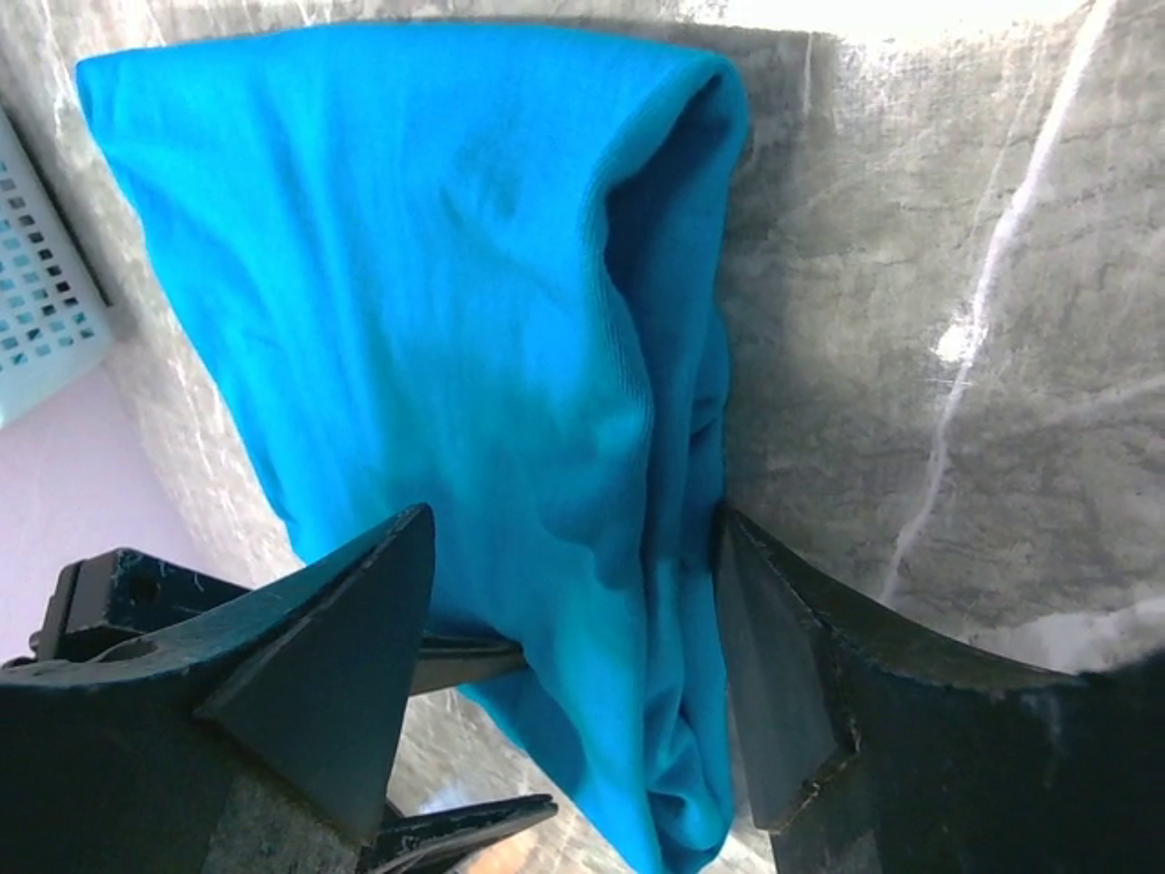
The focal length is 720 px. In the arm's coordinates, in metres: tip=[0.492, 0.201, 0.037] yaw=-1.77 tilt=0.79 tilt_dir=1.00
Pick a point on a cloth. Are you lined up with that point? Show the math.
Cloth: pixel (434, 237)
Spot straight below the gripper: (571, 522)
Offset right in the image ≈ -0.038 m
Offset up in the image ≈ 0.052 m
Image right, in the arm's axes = (cos(yaw), sin(yaw)) = (cos(-1.77), sin(-1.77)) = (-0.198, -0.980)
Image up, in the arm's axes = (-sin(yaw), cos(yaw)) = (0.980, -0.198)
Move = offset right × image right + offset up × image up = -0.038 × (-0.198, -0.980) + 0.052 × (0.980, -0.198) = (0.058, 0.027) m
Target = tip + move = (0.492, 0.201) + (0.058, 0.027) = (0.550, 0.228) m
Distance to move = √(0.058² + 0.027²) = 0.064 m
Lined up (within 0.02 m)? 0.064 ≥ 0.02, so no
